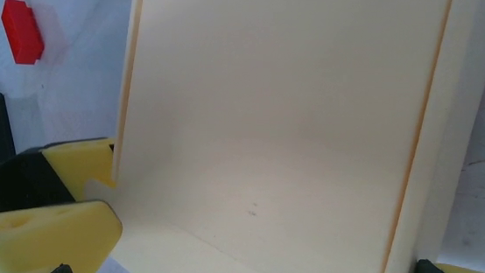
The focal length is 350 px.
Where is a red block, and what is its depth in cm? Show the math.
Location: (18, 18)
Endpoints: (7, 35), (37, 25)
Apparent span = √((37 − 7)² + (35 − 25)²) = 32 px
Real span ≈ 3.4 cm
Depth = focal length × real span / apparent span = 350 × 3.4 / 32 = 37.2 cm
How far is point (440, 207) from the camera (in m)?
0.105
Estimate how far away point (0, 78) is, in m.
0.508
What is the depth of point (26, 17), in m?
0.375
